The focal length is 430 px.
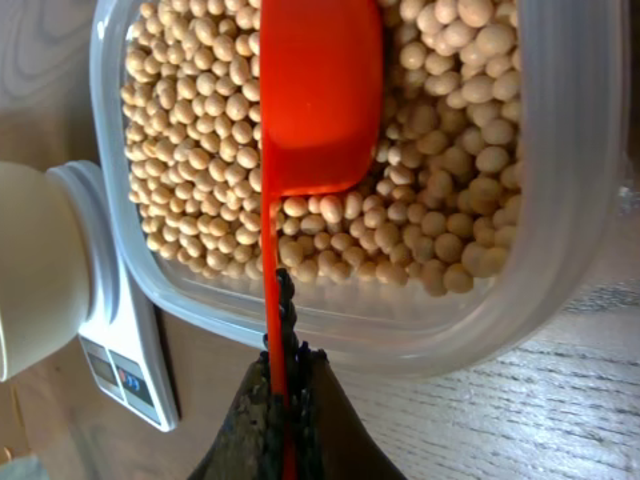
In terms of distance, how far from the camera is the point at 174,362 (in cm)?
32.2

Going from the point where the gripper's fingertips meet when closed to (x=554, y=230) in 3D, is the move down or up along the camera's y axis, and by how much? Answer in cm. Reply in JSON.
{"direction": "up", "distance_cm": 3.6}

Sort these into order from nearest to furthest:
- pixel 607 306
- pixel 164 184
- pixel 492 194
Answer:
pixel 492 194, pixel 607 306, pixel 164 184

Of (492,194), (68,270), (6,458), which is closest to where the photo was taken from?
(492,194)

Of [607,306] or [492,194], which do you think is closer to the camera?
[492,194]

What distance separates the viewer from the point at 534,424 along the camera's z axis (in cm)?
14.8

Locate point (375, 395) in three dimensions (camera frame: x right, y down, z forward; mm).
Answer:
(23, 67, 191)

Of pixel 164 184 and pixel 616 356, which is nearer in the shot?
pixel 616 356

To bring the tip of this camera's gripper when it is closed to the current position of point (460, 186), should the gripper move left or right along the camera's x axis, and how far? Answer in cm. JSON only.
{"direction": "right", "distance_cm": 4.3}

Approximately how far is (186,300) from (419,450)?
114 mm

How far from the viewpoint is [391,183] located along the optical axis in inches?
4.61

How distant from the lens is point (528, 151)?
68 millimetres

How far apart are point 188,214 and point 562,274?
0.116m

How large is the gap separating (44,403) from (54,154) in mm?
543

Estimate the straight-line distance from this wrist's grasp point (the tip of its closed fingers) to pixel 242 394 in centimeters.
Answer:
1.7

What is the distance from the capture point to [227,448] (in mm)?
63

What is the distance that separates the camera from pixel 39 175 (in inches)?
11.67

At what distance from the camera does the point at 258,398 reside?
79 millimetres

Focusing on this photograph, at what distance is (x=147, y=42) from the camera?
144 millimetres

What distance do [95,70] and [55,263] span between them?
17.1cm

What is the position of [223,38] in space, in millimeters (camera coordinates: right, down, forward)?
(-29, -61, 128)

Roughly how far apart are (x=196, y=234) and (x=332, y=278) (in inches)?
2.12

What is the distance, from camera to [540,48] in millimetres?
64

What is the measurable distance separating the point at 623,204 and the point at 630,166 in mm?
10

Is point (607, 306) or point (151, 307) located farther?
point (151, 307)

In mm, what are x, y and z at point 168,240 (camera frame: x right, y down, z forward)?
(-57, 0, 157)

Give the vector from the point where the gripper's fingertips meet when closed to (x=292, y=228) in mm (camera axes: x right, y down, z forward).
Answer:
(1, -38, 40)
